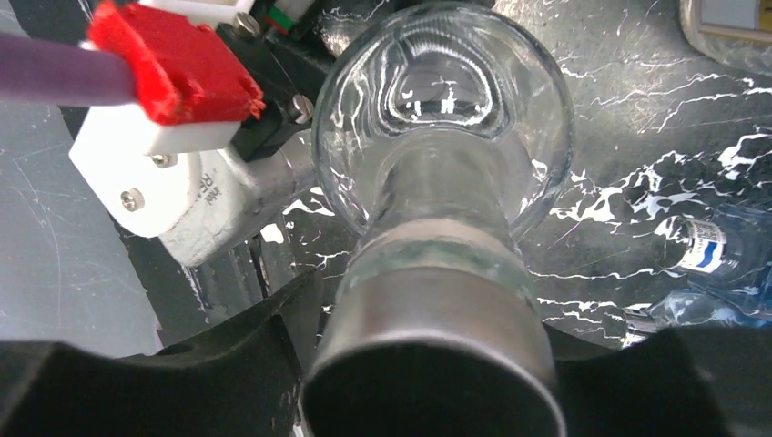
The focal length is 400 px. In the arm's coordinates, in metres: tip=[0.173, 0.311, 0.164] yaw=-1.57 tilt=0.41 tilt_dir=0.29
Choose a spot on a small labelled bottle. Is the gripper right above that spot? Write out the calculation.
Small labelled bottle: pixel (716, 249)
Where the gripper would land: (406, 152)
Error right in the image ≈ 0.182 m
Error up in the image ≈ -0.030 m
Image right, in the arm's axes = (cos(yaw), sin(yaw)) = (cos(-1.57), sin(-1.57)) = (0.001, -1.000)
Image up, in the arm's axes = (-sin(yaw), cos(yaw)) = (1.000, 0.001)
Move = error right × image right + error up × image up = 0.182 × (0.001, -1.000) + (-0.030) × (1.000, 0.001) = (-0.030, -0.182) m
Target = tip + move = (0.173, 0.311) + (-0.030, -0.182) = (0.143, 0.129) m
Length of the move = √((-0.030)² + (-0.182)²) = 0.184 m
Lined up (within 0.02 m)? 0.184 ≥ 0.02, so no
